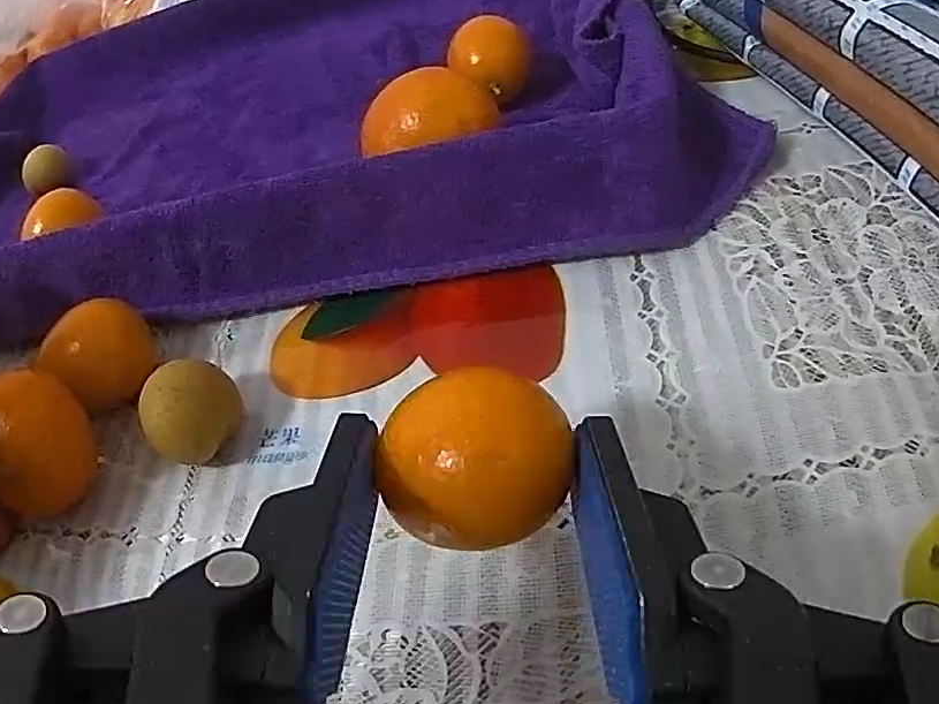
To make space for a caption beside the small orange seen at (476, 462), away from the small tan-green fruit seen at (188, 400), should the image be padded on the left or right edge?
Right.
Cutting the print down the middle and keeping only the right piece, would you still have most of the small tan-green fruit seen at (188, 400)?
No.
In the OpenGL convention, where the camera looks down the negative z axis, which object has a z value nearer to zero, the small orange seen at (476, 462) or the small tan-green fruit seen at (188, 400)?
The small orange.
